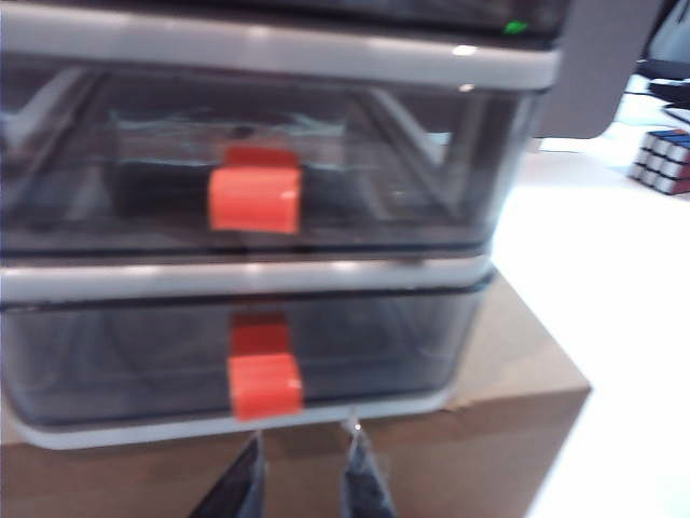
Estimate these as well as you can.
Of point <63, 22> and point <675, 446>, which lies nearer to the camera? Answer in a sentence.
Point <63, 22> and point <675, 446> differ in depth, and the closer of them is point <63, 22>.
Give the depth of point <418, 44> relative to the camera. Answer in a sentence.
The distance from the camera to point <418, 44> is 102 mm.
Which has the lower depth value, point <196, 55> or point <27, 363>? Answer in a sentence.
Looking at point <196, 55> and point <27, 363>, what sits nearer the lens is point <196, 55>.
